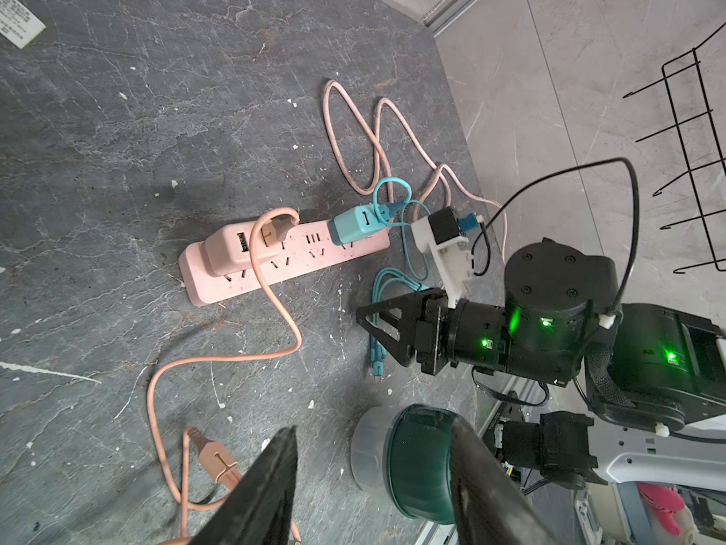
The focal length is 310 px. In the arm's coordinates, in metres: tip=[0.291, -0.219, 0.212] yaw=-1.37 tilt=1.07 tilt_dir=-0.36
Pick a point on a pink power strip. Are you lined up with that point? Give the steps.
Pink power strip: at (310, 252)
Where the gripper would land, going straight down: (184, 420)
Gap right in the image ≈ 0.074 m
Gap up in the image ≈ 0.136 m
Image right, in the arm's axes = (cos(yaw), sin(yaw)) = (cos(-1.37), sin(-1.37)) = (0.199, -0.980)
Image up, in the arm's axes = (-sin(yaw), cos(yaw)) = (0.980, 0.199)
Move = gap right × image right + gap up × image up = 0.074 × (0.199, -0.980) + 0.136 × (0.980, 0.199) = (0.148, -0.045) m
Goal = tip + move = (0.291, -0.219) + (0.148, -0.045) = (0.439, -0.264) m
Length of the move = √(0.148² + (-0.045)²) = 0.155 m
Lined up (within 0.02 m)? 0.155 ≥ 0.02, so no
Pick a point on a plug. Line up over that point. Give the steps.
Plug: at (216, 459)
Where the gripper would land, going straight down: (184, 420)
Gap right in the image ≈ 0.010 m
Gap up in the image ≈ -0.020 m
Image right, in the arm's axes = (cos(yaw), sin(yaw)) = (cos(-1.37), sin(-1.37)) = (0.199, -0.980)
Image up, in the arm's axes = (-sin(yaw), cos(yaw)) = (0.980, 0.199)
Move = gap right × image right + gap up × image up = 0.010 × (0.199, -0.980) + (-0.020) × (0.980, 0.199) = (-0.018, -0.014) m
Goal = tip + move = (0.291, -0.219) + (-0.018, -0.014) = (0.273, -0.233) m
Length of the move = √((-0.018)² + (-0.014)²) = 0.023 m
Lined up before moving (within 0.02 m)? 0.023 ≥ 0.02, so no
